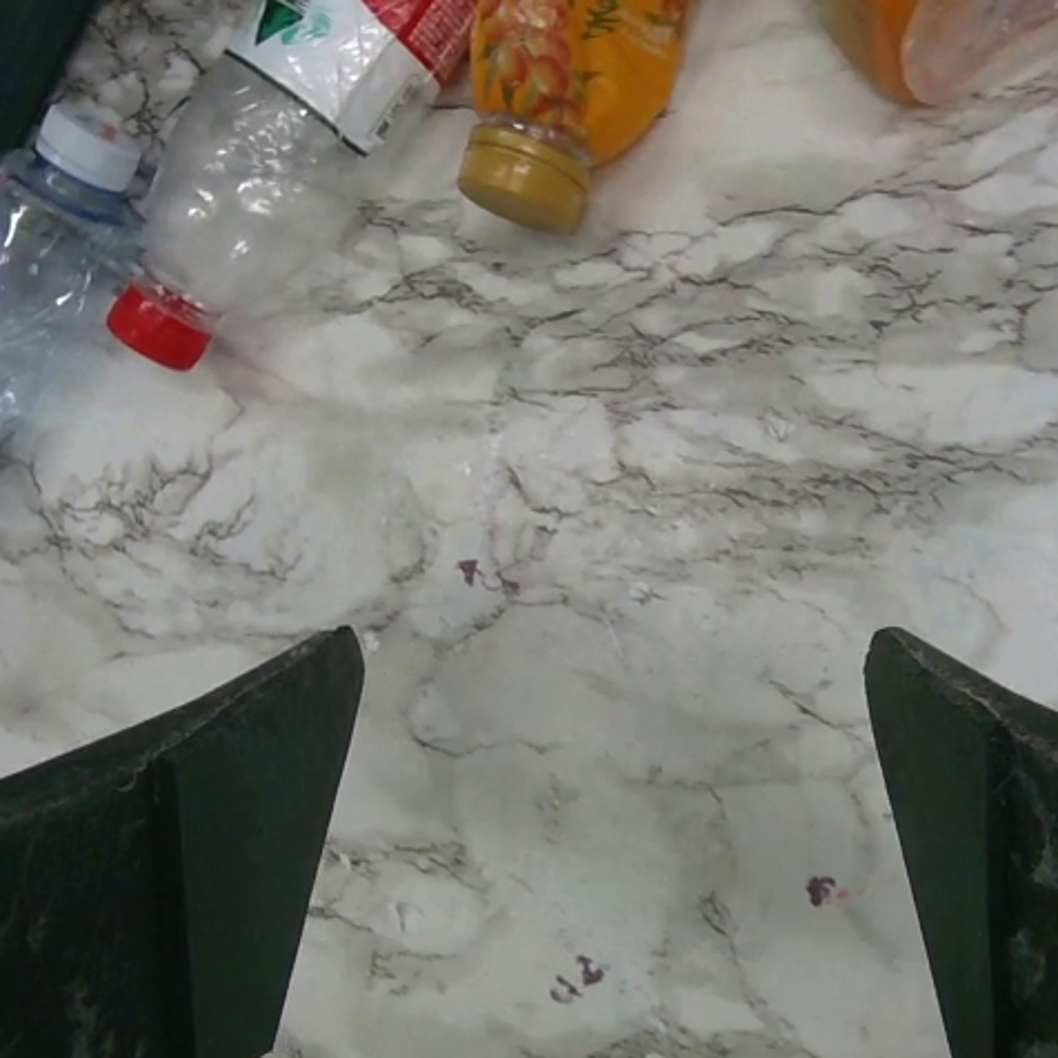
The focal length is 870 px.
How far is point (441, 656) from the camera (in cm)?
30.1
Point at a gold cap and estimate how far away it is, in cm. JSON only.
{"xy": [514, 176], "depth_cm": 26.6}
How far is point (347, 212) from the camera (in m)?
0.33
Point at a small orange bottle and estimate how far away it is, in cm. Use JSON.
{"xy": [574, 76], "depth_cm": 25.4}
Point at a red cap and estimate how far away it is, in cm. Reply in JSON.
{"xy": [163, 327], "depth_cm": 30.0}
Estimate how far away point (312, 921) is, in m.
0.31
